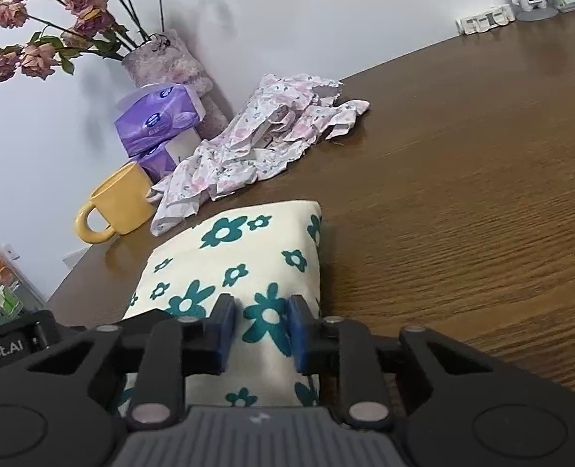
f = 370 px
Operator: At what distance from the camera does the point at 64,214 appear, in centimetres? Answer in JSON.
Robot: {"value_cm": 109.7}
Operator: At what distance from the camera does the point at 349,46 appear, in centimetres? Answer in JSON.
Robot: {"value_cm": 62.3}
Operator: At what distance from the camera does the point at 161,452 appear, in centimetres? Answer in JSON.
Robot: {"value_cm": 4.6}
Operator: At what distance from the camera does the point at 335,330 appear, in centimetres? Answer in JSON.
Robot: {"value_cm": 9.8}
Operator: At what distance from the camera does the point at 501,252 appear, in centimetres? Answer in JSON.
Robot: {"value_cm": 18.2}
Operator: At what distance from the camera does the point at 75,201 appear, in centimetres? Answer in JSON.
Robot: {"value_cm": 104.9}
